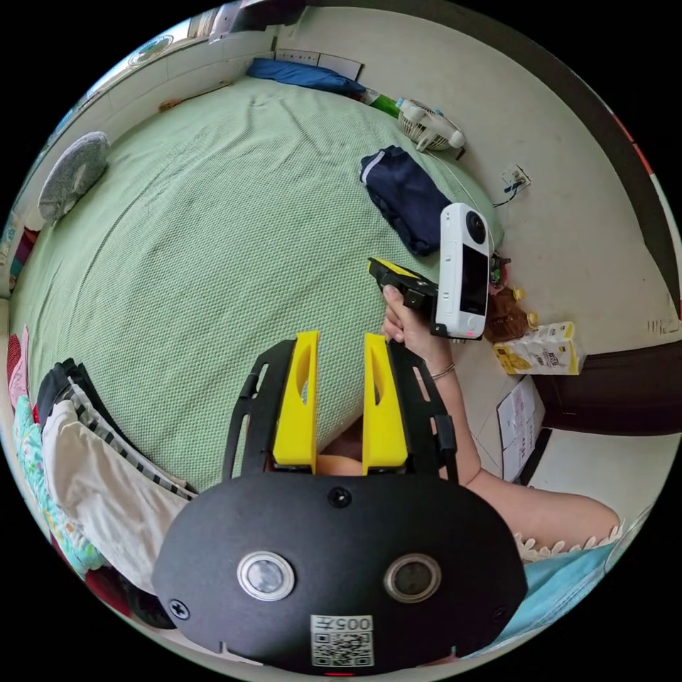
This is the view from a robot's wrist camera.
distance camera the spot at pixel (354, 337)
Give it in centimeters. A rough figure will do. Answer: About 40 centimeters.
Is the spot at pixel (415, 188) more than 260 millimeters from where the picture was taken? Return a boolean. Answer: True
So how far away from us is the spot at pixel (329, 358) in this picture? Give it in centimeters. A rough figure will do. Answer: About 38 centimeters.
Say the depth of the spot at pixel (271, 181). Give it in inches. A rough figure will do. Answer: About 14 inches.
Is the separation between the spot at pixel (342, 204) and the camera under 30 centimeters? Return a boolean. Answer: False
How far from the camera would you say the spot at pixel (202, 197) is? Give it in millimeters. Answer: About 320 millimeters.
